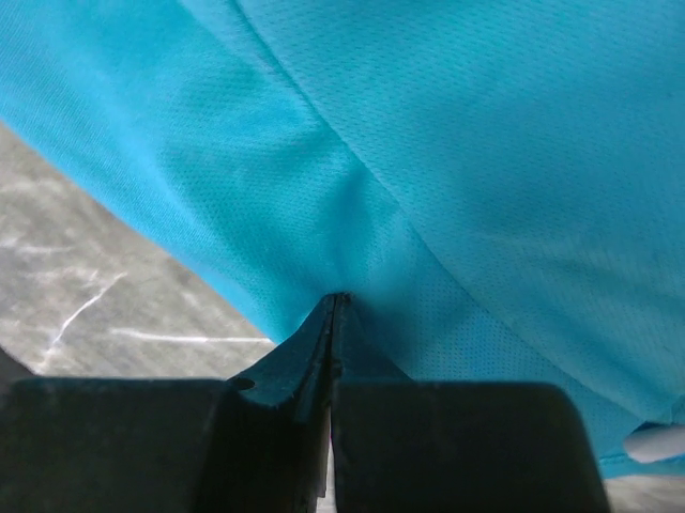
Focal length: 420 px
Q1. is point <127, 227> nearer to camera compared to point <188, 70>
A1. nope

Q2. is point <644, 405> nearer to camera compared to point <88, 364>
A2. yep

Q3. is point <554, 183> nearer to camera compared to point <181, 280>
A3. yep

Q4. Work out how far point <362, 176> is from the camera's viewpoint. Answer in mm.
A4. 124

Q5. Estimate, in the real 3D scene, the distance from point <554, 183> to point <644, 405>. Answer in mm.
A5. 89

Q6. Report the point-to-point distance between point <362, 176> and point <188, 70>. Answer in mm.
A6. 58

Q7. How distant is point <181, 280> from point <88, 364>, in mm?
A7. 117

